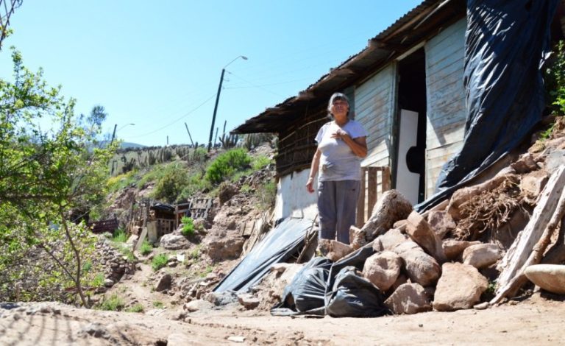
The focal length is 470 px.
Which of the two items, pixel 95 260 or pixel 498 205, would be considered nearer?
pixel 498 205

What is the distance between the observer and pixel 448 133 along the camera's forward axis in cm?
647

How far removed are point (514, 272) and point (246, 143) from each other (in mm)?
27556

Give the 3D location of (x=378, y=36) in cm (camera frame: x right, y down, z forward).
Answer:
(145, -206, 704)

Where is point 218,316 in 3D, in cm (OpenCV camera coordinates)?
(-61, 136, 440)

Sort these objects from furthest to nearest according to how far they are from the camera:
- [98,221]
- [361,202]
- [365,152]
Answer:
[98,221] > [361,202] > [365,152]

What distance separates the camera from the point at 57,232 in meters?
9.05

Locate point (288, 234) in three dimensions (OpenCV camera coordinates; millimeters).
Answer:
(109, 1209, 9164)

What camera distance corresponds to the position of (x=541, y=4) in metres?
5.16

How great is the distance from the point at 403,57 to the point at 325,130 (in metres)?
3.10

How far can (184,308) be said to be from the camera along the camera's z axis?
5.84 meters

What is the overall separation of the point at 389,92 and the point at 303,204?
3.66 m

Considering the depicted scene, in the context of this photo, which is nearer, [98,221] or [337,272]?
[337,272]

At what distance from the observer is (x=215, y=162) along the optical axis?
2414cm

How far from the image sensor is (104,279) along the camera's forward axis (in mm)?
13734

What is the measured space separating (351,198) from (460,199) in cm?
112

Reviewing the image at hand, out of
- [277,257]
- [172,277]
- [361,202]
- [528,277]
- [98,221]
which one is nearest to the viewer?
[528,277]

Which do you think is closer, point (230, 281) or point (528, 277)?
point (528, 277)

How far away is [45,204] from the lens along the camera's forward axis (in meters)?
7.61

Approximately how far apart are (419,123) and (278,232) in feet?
11.8

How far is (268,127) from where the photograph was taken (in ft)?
41.3

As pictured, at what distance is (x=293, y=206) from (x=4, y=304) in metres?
8.53

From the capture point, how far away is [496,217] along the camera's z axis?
404cm
